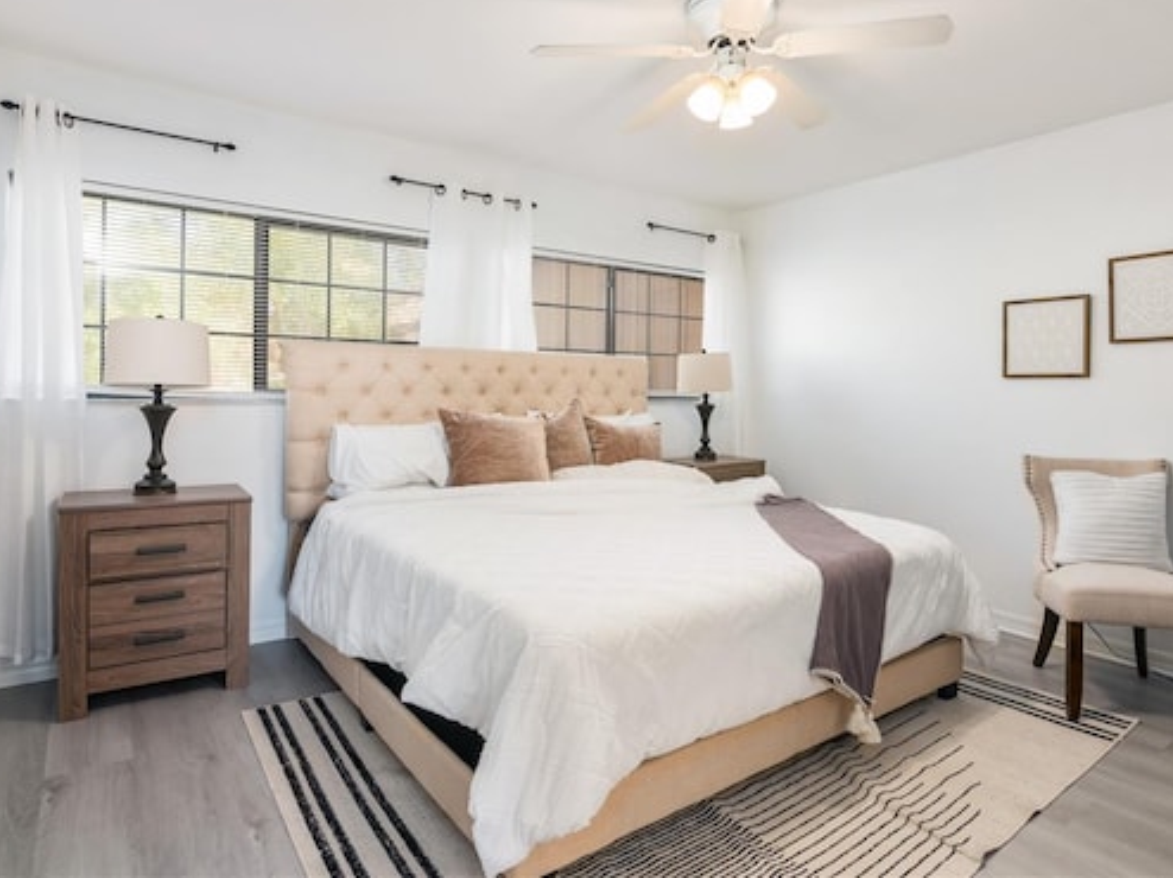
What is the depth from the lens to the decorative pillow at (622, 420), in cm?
426.2
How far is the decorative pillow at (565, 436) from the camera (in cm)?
387.0
